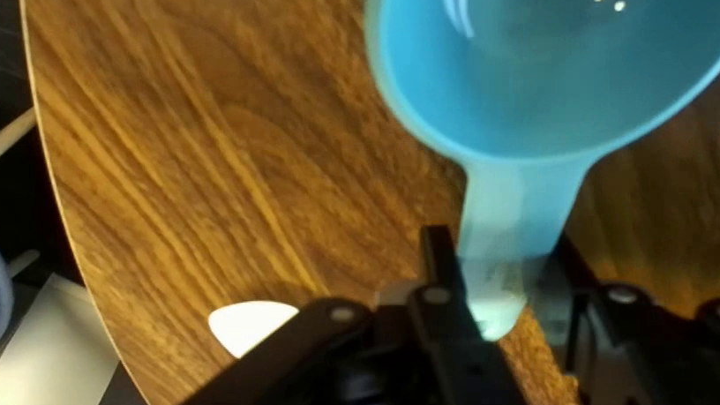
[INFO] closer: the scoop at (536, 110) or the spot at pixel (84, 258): scoop at (536, 110)
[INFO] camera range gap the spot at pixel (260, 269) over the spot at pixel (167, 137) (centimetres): 2.8
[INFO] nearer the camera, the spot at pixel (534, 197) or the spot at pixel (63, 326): spot at pixel (534, 197)
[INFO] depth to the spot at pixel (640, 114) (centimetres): 12.3
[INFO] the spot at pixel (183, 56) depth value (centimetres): 16.6
